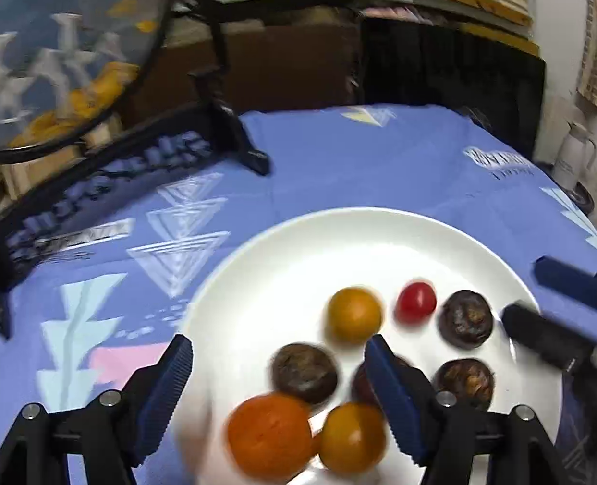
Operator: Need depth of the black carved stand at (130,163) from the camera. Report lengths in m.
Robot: 0.300 m
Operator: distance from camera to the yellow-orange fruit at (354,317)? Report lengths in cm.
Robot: 16.3 cm
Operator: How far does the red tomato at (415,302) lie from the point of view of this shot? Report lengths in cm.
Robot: 18.1 cm
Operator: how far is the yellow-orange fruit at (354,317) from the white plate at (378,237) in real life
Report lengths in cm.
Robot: 9.3 cm
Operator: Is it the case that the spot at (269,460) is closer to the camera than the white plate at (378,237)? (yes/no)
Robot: Yes
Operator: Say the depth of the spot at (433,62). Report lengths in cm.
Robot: 155.2 cm
